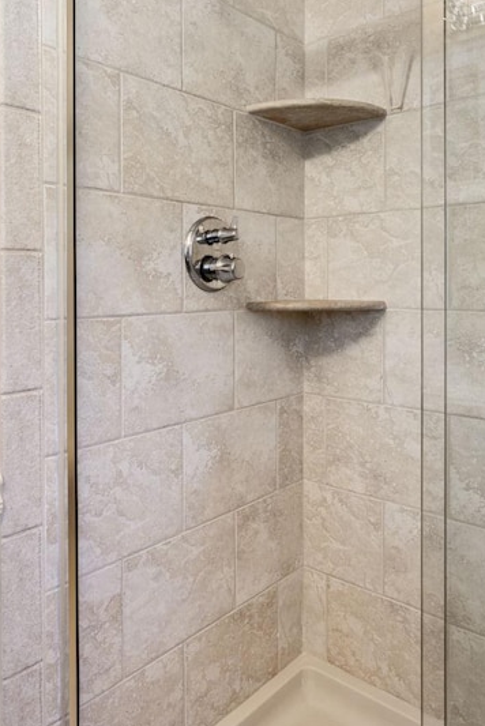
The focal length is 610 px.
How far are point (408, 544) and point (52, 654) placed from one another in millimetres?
865

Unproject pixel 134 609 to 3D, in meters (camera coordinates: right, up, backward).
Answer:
(-0.22, -0.49, -1.31)

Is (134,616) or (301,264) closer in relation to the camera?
(134,616)

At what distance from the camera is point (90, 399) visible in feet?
3.86

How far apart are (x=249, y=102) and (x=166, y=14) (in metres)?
0.31

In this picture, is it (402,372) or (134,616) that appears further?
(402,372)

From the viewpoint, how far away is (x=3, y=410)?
41.2 inches

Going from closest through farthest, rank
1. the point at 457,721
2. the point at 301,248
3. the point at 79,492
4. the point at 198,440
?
the point at 457,721 < the point at 79,492 < the point at 198,440 < the point at 301,248

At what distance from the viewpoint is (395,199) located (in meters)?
1.51

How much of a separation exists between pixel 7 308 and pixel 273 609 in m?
1.10

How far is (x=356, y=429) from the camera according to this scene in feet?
5.42

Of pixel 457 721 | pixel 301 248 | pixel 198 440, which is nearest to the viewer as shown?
pixel 457 721

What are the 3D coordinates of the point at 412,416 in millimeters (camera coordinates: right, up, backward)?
(423, -126, -1547)

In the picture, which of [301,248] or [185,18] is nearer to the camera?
[185,18]

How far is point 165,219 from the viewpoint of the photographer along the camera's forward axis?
50.4 inches

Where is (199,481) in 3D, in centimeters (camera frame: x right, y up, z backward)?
(-10, -26, -143)

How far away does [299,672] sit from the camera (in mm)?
1754

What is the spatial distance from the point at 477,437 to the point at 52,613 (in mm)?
806

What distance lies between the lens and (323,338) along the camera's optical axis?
169cm

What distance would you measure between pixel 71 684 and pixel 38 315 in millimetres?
676

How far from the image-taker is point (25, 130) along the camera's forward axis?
1.02 metres

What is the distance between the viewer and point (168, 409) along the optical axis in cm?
134

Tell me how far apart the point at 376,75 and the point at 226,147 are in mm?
458
